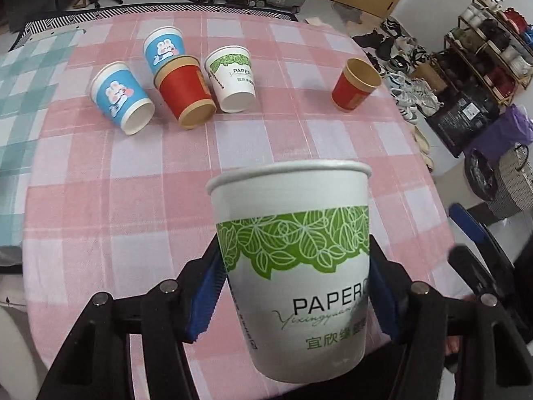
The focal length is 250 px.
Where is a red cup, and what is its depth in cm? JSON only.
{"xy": [356, 85], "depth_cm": 39.7}
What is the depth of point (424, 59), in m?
1.767
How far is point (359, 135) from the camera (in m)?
0.449
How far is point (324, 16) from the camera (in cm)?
172.8
